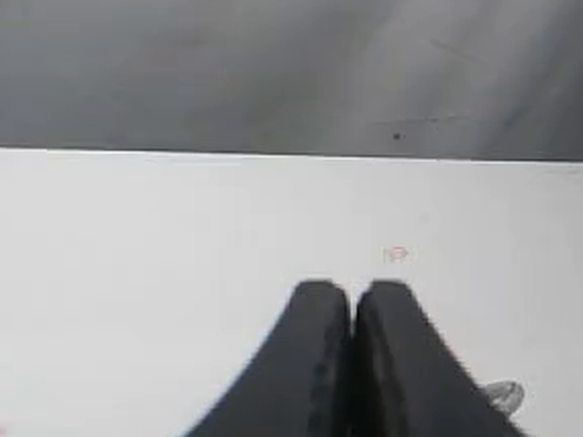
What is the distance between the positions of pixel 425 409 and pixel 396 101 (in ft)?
2.848

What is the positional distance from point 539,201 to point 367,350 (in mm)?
566

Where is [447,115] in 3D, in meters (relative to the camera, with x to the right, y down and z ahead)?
(0.149, -0.098, 0.948)

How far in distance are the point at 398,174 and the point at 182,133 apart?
33.7 centimetres

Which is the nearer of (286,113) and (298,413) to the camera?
(298,413)

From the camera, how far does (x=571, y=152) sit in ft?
3.163

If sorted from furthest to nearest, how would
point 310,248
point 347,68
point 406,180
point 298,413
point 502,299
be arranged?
point 347,68 > point 406,180 > point 310,248 > point 502,299 > point 298,413

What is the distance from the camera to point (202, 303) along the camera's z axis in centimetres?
54.4

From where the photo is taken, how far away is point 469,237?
60.3 cm

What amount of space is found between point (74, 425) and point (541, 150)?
62.4 centimetres

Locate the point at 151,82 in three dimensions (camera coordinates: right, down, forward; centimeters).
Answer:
(-13.0, -12.6, 93.3)

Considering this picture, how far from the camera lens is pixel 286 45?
3.002ft

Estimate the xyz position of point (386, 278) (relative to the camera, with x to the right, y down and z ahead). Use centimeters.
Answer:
(5.3, 3.3, 56.5)

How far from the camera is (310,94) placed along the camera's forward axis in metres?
0.939

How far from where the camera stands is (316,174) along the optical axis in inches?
26.62

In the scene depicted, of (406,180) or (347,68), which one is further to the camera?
(347,68)

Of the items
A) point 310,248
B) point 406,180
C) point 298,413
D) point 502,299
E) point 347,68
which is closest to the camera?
point 298,413

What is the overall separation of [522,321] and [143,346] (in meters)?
0.195

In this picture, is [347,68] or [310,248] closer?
[310,248]

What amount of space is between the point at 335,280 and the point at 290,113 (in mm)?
408

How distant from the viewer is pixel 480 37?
91.0cm

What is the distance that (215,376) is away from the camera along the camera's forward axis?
492 millimetres

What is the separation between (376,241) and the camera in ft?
1.962
